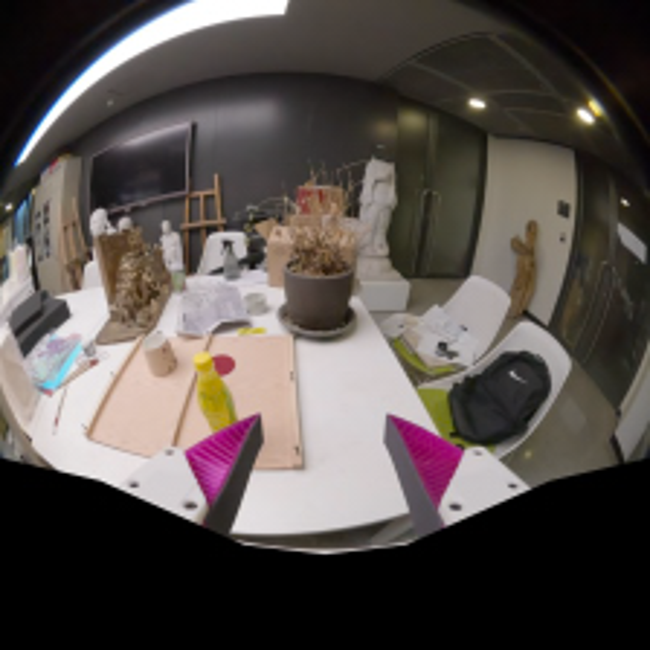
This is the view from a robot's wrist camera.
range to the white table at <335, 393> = 24.5 inches
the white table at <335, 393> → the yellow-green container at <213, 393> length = 13.1 inches
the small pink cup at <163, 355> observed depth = 23.2 inches
